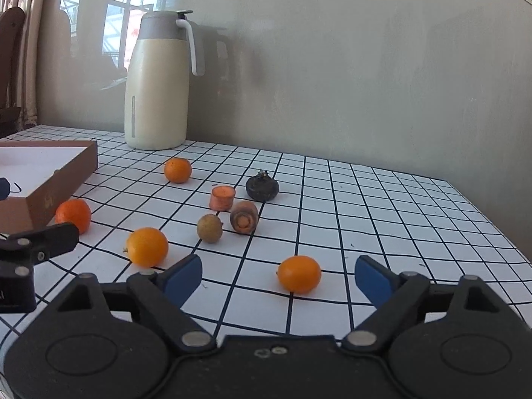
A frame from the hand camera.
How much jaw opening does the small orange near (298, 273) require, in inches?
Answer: 1.4
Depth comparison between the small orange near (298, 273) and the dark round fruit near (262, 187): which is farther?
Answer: dark round fruit
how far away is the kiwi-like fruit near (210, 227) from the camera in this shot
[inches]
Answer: 10.0
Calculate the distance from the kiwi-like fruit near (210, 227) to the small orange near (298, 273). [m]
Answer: 0.097
